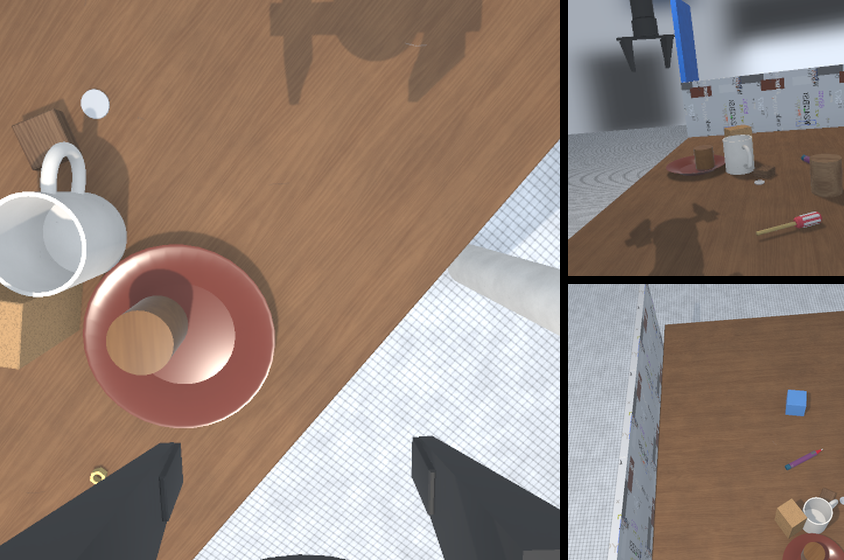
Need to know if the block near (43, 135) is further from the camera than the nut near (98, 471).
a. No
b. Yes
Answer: a.
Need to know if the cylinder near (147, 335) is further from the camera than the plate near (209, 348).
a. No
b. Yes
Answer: a.
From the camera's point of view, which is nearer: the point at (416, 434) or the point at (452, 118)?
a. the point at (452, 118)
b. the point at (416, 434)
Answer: a.
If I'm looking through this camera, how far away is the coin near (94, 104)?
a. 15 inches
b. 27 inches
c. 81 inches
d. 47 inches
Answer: a.
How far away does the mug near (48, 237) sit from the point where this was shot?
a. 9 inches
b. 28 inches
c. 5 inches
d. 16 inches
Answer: d.
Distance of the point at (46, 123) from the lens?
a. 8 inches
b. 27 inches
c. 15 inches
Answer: c.
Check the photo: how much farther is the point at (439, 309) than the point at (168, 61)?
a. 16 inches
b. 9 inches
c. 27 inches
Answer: c.
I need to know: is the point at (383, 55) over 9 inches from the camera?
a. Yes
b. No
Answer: a.
